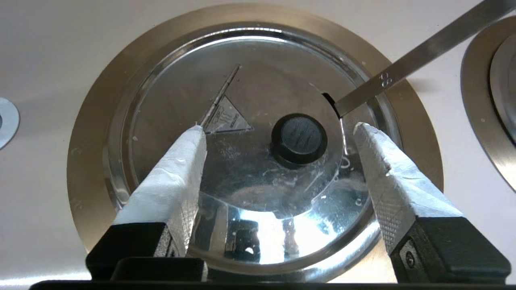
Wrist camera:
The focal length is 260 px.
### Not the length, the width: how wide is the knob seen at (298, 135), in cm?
4.3

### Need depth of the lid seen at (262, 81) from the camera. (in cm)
24.1

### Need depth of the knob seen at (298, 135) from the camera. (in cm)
19.7

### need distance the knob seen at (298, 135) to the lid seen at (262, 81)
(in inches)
2.9

